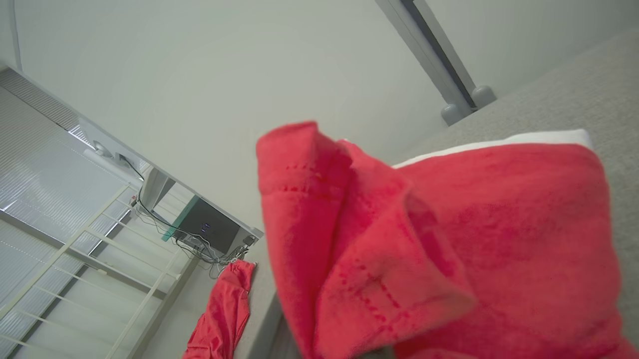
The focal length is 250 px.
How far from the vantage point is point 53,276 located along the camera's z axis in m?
1.975

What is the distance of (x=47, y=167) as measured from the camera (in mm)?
2108

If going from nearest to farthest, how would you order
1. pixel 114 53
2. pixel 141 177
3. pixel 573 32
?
1. pixel 573 32
2. pixel 114 53
3. pixel 141 177

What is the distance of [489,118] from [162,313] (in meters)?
3.009

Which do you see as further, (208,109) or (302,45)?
(208,109)

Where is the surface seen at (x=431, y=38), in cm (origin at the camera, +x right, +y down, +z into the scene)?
(23.3, -33.5, 50.1)

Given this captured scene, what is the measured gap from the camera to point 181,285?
8.377ft

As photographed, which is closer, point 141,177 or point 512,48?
point 512,48

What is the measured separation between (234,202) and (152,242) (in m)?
2.086

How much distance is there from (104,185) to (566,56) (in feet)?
10.679

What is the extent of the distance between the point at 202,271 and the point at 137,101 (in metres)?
1.998

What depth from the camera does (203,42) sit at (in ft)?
1.993

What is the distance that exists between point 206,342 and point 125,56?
2.602 feet

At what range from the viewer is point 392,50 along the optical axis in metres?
0.526

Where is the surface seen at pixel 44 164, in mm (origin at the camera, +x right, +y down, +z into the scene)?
(-2456, -316, 2099)

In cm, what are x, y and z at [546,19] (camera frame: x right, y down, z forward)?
(41.6, -32.9, 42.1)

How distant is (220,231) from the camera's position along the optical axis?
218.5 centimetres

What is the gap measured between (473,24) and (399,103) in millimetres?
203

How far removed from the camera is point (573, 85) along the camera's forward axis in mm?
211

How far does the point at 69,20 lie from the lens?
2.077ft

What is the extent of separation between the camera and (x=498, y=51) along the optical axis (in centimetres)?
47.6

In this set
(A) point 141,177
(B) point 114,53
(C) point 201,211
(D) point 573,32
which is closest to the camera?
(D) point 573,32
